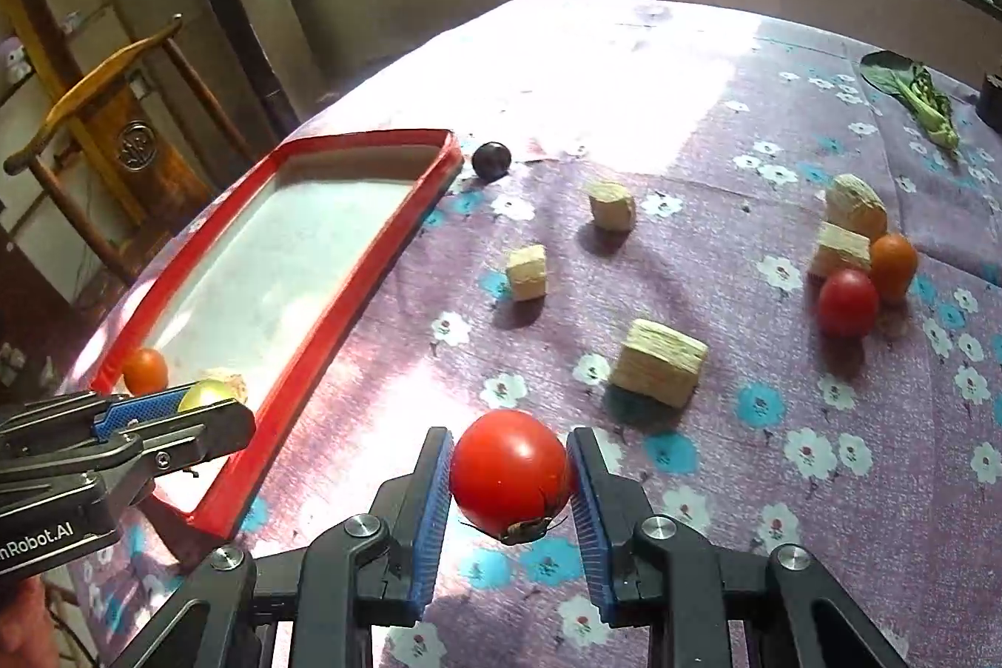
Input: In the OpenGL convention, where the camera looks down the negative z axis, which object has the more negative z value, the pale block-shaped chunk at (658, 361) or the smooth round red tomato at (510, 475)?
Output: the pale block-shaped chunk
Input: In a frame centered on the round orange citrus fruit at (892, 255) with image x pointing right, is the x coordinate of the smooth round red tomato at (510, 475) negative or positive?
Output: negative
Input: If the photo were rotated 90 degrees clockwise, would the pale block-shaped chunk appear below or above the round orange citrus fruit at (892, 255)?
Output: above
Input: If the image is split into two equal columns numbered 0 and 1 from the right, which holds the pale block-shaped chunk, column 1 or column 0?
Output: column 0
